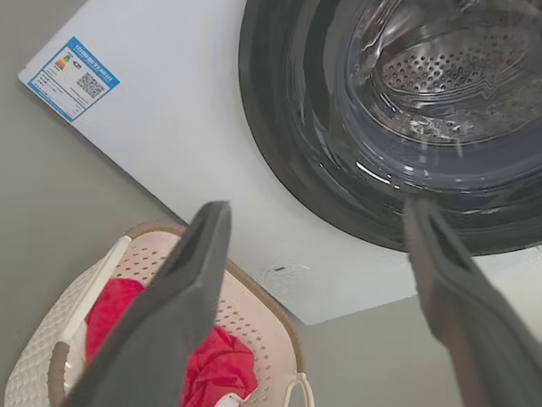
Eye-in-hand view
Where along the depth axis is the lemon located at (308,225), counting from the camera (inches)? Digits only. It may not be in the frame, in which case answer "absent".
absent

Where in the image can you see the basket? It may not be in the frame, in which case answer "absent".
(30,385)

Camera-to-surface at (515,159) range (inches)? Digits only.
21.8

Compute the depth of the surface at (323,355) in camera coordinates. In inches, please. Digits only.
38.0

